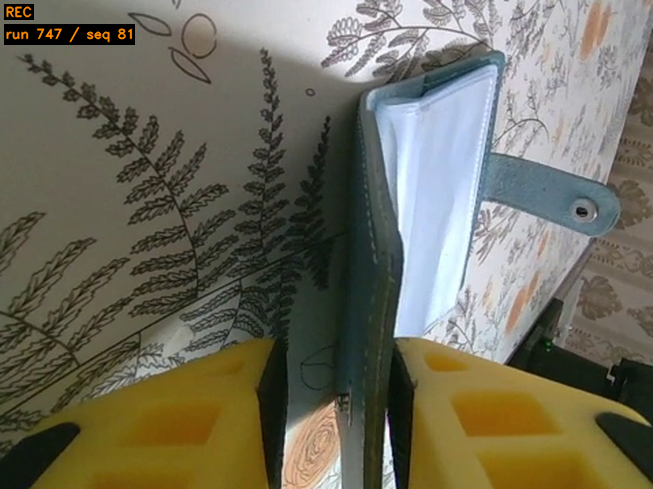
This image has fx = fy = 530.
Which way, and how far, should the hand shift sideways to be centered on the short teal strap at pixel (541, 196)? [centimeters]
7.1 cm right
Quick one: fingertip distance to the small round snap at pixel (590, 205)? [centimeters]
11.2 cm
